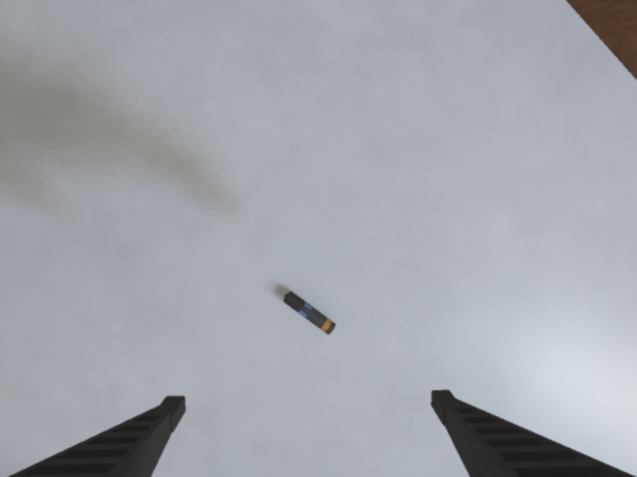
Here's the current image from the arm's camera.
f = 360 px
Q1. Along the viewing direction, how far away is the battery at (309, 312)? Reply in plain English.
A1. The battery at (309, 312) appears at a camera distance of 10.8 inches.

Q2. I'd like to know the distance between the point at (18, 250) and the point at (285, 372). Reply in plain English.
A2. From the point at (18, 250) to the point at (285, 372) it is 8.9 inches.

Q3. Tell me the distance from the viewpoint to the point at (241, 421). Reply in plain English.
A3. The image puts the point at (241, 421) at a depth of 11.6 inches.

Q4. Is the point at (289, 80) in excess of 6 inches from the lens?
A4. yes

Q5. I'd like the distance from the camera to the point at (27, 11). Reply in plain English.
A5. From where the picture was taken, the point at (27, 11) is about 10.1 inches away.

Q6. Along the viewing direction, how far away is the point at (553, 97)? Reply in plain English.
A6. The point at (553, 97) is at a depth of 10.6 inches.

